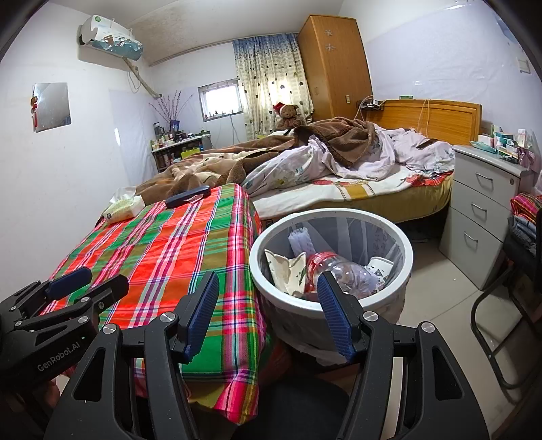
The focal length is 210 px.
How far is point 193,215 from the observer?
500mm

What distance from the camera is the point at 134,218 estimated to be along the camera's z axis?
1.900ft

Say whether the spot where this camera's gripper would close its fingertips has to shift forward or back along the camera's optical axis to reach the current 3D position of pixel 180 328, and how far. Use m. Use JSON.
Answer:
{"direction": "back", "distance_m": 0.060}

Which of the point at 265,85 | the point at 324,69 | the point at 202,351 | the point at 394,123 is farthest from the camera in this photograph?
the point at 265,85

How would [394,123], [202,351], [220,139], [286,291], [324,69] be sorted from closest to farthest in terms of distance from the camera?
[202,351], [286,291], [394,123], [324,69], [220,139]

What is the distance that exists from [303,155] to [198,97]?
236.1 centimetres

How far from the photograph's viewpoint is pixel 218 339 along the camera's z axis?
18.8 centimetres

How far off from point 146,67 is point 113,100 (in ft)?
3.495

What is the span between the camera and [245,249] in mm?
335

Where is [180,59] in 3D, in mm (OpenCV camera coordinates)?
(-1213, -2354, 2076)

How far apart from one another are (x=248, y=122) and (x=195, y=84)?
96.7 cm

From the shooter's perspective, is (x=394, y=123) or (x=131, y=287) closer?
(x=131, y=287)

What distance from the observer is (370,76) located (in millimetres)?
1642

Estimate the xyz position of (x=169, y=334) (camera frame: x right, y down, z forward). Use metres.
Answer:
(-0.038, 0.043, 0.067)

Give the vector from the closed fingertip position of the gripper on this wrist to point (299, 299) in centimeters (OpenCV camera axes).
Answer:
(3.5, 4.3, 8.1)

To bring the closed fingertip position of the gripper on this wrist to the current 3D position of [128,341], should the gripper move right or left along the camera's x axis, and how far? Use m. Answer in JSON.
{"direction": "left", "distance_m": 0.056}

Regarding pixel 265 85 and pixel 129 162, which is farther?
pixel 265 85

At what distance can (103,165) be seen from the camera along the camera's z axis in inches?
53.88

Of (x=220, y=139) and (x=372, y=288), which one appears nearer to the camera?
(x=372, y=288)

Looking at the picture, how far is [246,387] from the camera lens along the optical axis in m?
0.143

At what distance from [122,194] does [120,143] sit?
1.567 m

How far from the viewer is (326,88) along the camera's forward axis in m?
1.795

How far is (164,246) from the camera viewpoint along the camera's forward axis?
38.4 centimetres

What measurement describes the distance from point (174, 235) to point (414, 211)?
0.919m

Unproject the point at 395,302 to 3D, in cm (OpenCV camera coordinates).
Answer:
(15.6, 9.4, 20.4)

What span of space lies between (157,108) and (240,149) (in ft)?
5.916

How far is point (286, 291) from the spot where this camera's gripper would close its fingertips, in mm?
161
